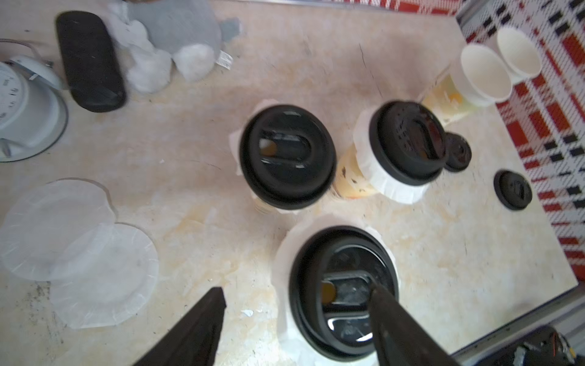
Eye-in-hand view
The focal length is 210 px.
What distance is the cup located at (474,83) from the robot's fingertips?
approx. 35.6 cm
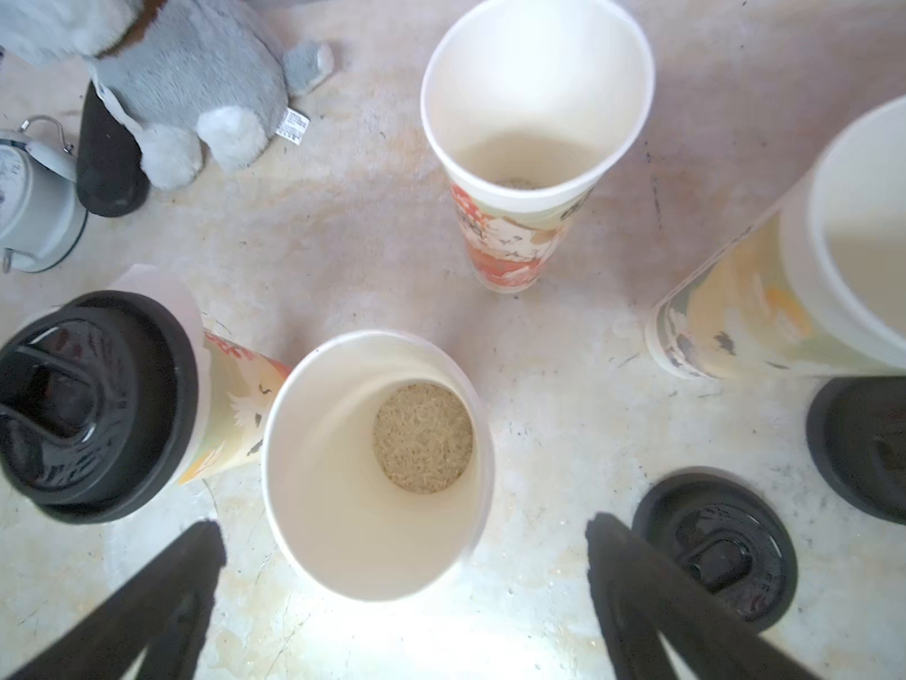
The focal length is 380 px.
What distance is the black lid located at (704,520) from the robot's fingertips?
approx. 24.8 cm
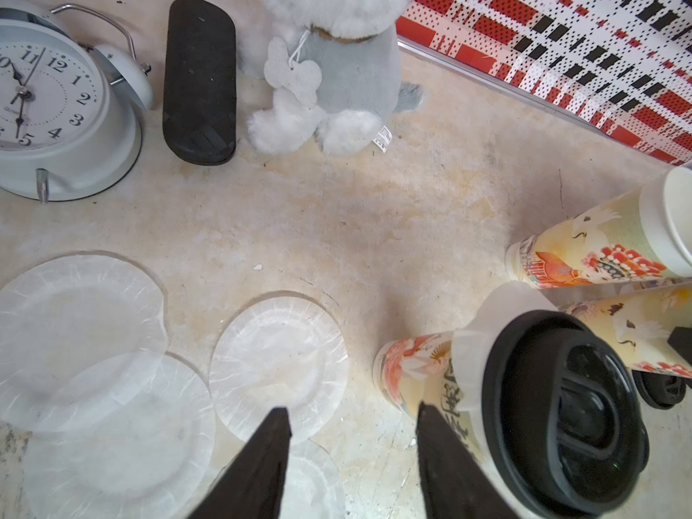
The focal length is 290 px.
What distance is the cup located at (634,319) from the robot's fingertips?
approx. 32.1 cm
